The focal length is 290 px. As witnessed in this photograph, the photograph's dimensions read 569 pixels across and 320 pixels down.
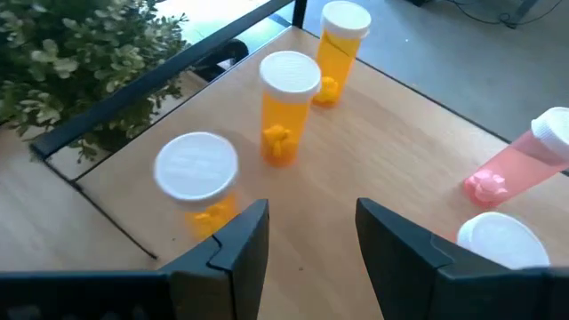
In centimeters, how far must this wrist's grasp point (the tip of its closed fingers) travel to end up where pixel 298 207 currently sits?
4.8

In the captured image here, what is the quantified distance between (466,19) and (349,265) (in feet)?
9.016

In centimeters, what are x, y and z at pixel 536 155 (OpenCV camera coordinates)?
(11.5, -0.2, 13.3)

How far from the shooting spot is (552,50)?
7.035ft

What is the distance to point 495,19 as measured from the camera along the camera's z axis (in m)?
2.281

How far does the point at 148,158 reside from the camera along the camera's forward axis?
6.34 inches

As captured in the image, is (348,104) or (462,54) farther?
(462,54)

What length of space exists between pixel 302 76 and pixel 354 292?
4.06 inches

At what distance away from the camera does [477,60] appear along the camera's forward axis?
6.436 ft

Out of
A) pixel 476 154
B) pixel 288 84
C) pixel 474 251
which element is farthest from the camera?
pixel 476 154

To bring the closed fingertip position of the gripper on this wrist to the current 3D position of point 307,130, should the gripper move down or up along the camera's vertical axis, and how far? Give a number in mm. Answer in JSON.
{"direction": "up", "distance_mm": 38}

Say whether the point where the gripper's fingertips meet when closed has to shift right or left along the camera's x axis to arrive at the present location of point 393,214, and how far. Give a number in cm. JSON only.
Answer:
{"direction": "right", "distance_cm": 2.1}

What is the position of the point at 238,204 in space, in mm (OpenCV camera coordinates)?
(-27, 23, 153)

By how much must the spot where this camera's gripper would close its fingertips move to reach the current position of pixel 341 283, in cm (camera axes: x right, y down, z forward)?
(1.4, 4.1, 2.9)

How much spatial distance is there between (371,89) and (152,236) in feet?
0.562

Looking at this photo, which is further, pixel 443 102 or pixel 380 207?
pixel 443 102

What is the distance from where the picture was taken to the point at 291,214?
153 millimetres

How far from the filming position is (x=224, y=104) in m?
0.188

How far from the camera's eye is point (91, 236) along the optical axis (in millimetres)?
275

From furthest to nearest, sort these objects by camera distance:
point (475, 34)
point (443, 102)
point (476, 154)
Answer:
1. point (475, 34)
2. point (443, 102)
3. point (476, 154)

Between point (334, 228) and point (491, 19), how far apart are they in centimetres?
288.6

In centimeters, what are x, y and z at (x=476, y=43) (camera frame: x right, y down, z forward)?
(134.9, -85.3, 207.2)

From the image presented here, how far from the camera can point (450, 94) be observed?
5.698 feet

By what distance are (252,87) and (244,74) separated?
15 millimetres

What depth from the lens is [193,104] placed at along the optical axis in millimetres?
185

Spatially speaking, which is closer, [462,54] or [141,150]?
[141,150]

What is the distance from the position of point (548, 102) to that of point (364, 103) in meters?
2.283
